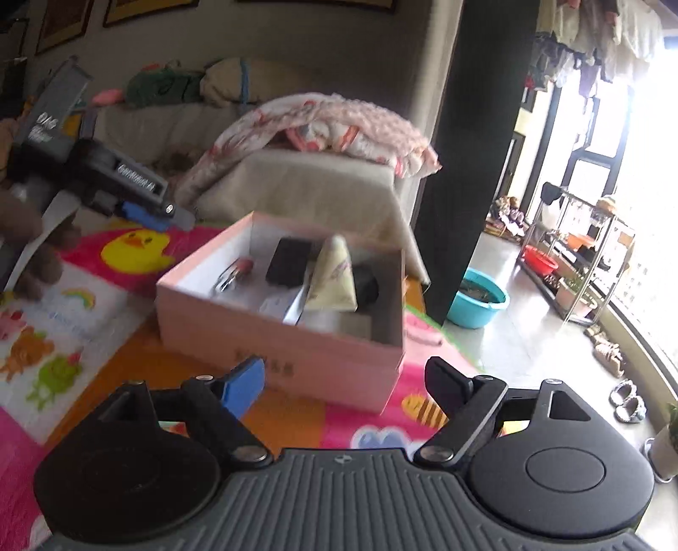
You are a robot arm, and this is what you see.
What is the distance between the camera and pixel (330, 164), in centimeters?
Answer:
~47.0 cm.
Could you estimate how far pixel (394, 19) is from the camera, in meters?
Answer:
~0.907 m.
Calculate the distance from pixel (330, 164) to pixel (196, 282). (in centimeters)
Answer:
~29.2 cm.
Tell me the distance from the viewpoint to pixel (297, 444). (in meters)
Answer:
~0.202 m.
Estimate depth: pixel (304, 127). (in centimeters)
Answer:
~46.3 cm.
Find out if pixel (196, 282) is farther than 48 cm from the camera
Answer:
No.
